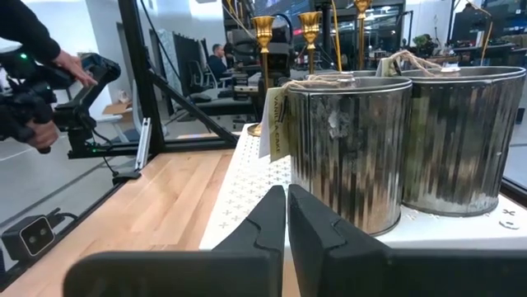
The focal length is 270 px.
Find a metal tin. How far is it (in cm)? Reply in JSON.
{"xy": [465, 101], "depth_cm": 15.3}
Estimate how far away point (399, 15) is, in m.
4.538
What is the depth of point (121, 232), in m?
0.425
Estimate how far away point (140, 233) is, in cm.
41.9
